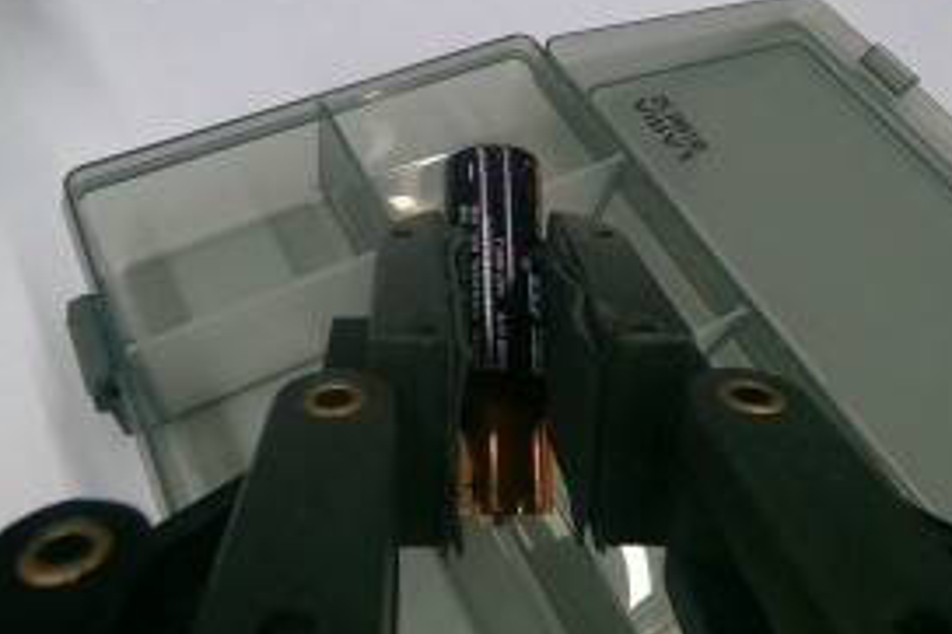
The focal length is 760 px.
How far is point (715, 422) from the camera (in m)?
0.066
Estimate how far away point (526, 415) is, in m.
0.096
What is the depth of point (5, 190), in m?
0.220
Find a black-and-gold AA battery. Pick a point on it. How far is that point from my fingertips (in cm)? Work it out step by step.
Where the fingertips would meet: at (489, 272), depth ≈ 11.2 cm
Black-and-gold AA battery: at (495, 201), depth ≈ 11.0 cm
Ahead = object depth - fingertip depth = 11.0 - 11.2 = -0.2 cm
Right of the fingertips ≈ 0.1 cm
Down from the fingertips ≈ -1.0 cm
Straight-line distance = √(ahead² + right² + down²) = √((-0.2)² + 0.1² + (-1.0)²) = 1.0 cm
